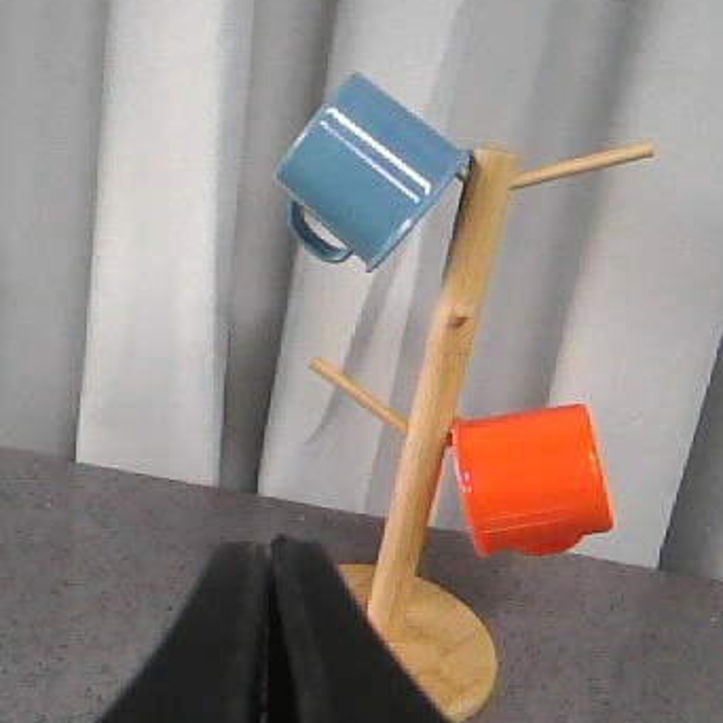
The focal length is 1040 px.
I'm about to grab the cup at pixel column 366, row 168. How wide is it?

66 millimeters

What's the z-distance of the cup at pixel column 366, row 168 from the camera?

471 millimeters

